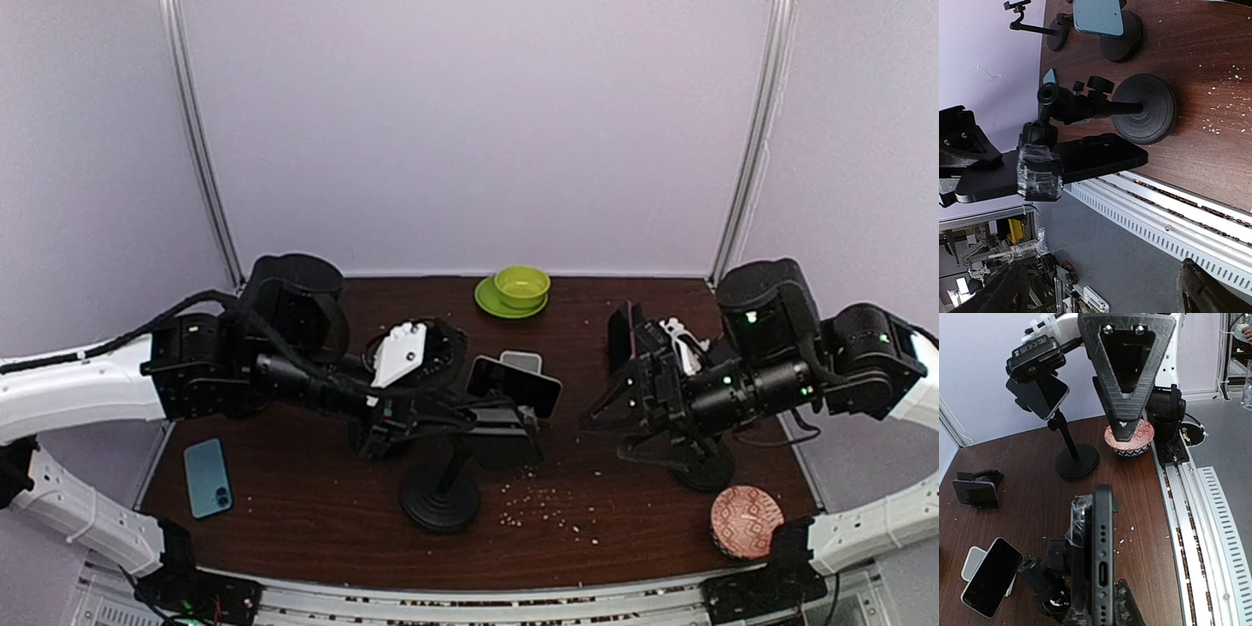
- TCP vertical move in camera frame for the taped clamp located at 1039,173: up
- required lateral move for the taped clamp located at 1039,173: left
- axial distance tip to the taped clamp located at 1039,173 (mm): 50
